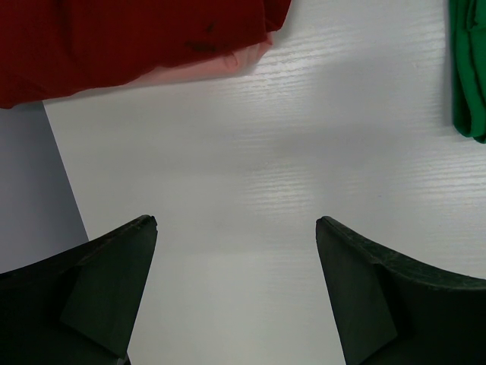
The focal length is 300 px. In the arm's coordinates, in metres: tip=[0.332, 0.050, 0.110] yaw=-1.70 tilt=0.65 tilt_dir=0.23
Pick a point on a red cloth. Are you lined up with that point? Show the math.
Red cloth: pixel (64, 47)
Going straight down, the gripper lands at: (269, 173)
Error right in the picture: about -0.117 m
Error up in the picture: about 0.090 m
Picture right, in the arm's axes = (cos(yaw), sin(yaw)) = (cos(-1.70), sin(-1.70)) = (-0.129, -0.992)
Picture up, in the arm's axes = (-sin(yaw), cos(yaw)) = (0.992, -0.129)
Move = error right * picture right + error up * picture up = -0.117 * (-0.129, -0.992) + 0.090 * (0.992, -0.129) = (0.104, 0.104) m
New position = tip + move = (0.332, 0.050) + (0.104, 0.104) = (0.436, 0.154) m
Distance to move = sqrt(0.104^2 + 0.104^2) = 0.147 m
Lined up (within 0.02 m)? 0.147 >= 0.02, so no
